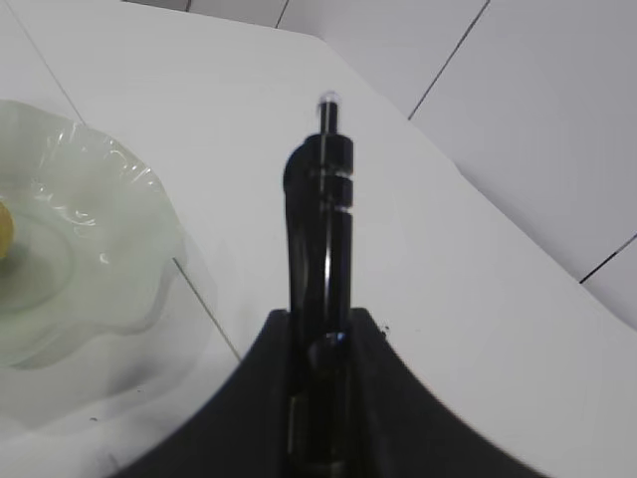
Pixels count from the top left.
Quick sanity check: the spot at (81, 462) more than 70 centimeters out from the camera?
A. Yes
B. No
B.
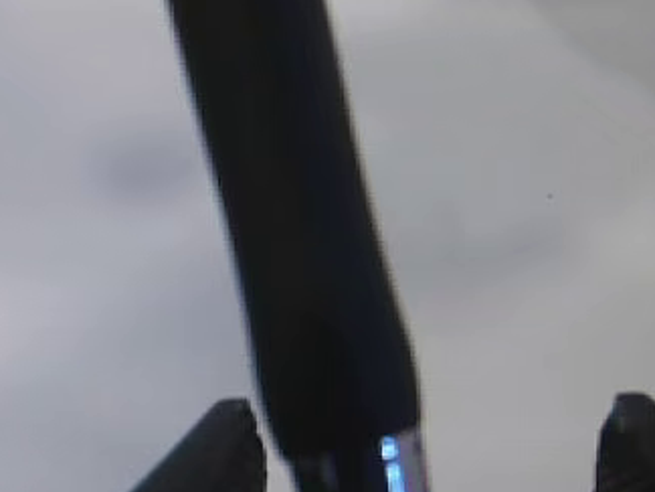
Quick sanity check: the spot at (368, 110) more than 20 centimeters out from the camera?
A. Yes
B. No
A.
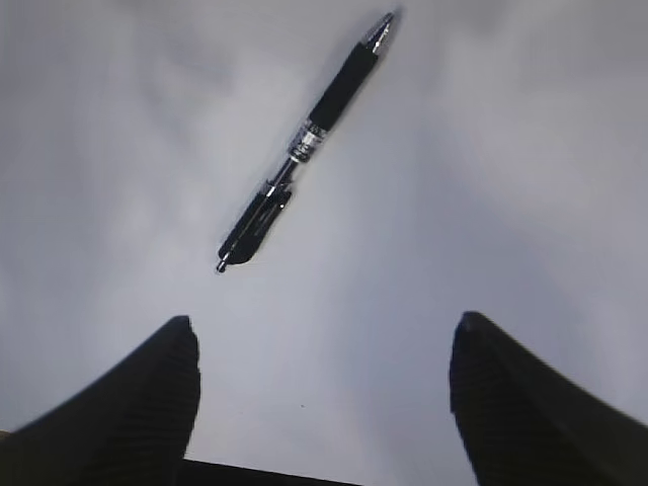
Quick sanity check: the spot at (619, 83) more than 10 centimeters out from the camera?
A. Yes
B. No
A.
